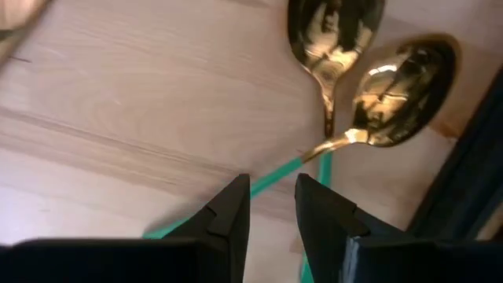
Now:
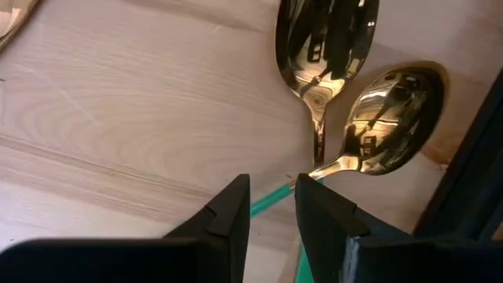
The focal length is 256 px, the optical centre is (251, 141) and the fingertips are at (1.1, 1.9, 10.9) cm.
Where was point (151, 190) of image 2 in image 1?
[168, 165]
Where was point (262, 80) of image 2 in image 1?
[274, 55]
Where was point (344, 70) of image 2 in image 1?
[355, 44]
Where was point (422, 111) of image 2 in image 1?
[432, 85]
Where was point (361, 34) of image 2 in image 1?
[372, 6]
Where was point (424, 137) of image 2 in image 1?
[433, 111]
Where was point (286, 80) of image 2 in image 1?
[296, 55]
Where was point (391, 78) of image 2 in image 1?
[402, 51]
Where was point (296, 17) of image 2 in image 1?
out of view
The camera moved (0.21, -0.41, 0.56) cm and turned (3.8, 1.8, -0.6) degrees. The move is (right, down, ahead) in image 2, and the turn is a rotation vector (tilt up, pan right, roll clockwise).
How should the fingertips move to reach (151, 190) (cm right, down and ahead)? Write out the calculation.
Match in image 1: (168, 165)
Lens distortion: small
Corrected for the turn = (168, 165) rotated by (-3.8, -1.8, 0.6) degrees = (158, 182)
Parallax in y = 182 - 190 = -8 px, too small to triangulate
Depth by eye ≈ 13.8 cm
Right of the camera = (x - centre x) * depth / focal length = (151 - 251) * 13.8 / 256 = -5.4 cm
Down from the camera = (y - centre y) * depth / focal length = (190 - 141) * 13.8 / 256 = 2.6 cm
From the fingertips = (right, down, depth) - fingertips = (-5.4, 2.6, 13.8) - (1.1, 1.9, 10.9) = (-6.5, 0.7, 2.9) cm
Is that point where the fingertips would close? no
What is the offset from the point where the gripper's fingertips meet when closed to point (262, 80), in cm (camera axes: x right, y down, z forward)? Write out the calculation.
Match in image 1: (274, 55)
Lens distortion: small
Corrected for the turn = (274, 55) rotated by (-3.8, -1.8, 0.6) degrees = (266, 74)
Parallax in y = 74 - 80 = -6 px, too small to triangulate
Depth by eye ≈ 12.1 cm
Right of the camera = (x - centre x) * depth / focal length = (262 - 251) * 12.1 / 256 = 0.5 cm
Down from the camera = (y - centre y) * depth / focal length = (80 - 141) * 12.1 / 256 = -2.9 cm
From the fingertips = (right, down, depth) - fingertips = (0.5, -2.9, 12.1) - (1.1, 1.9, 10.9) = (-0.6, -4.8, 1.2) cm
Is that point where the fingertips would close? no
